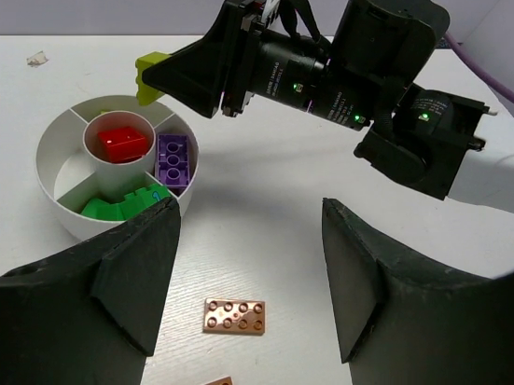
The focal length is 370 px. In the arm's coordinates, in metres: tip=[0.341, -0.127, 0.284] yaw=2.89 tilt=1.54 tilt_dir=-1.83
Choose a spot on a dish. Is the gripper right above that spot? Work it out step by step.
Dish: pixel (49, 147)
Spot straight below the gripper: (182, 342)
Error right in the picture: about -0.158 m
Error up in the picture: about 0.150 m
Picture right, in the arm's axes = (cos(yaw), sin(yaw)) = (cos(2.89), sin(2.89)) = (-0.969, 0.249)
Picture up, in the arm's axes = (-sin(yaw), cos(yaw)) = (-0.249, -0.969)
Move = error right * picture right + error up * picture up = -0.158 * (-0.969, 0.249) + 0.150 * (-0.249, -0.969) = (0.116, -0.185) m
Target = tip + move = (0.341, -0.127) + (0.116, -0.185) = (0.457, -0.312) m
Distance to move = sqrt(0.116^2 + (-0.185)^2) = 0.218 m
Lined up (within 0.02 m)? 0.218 >= 0.02, so no
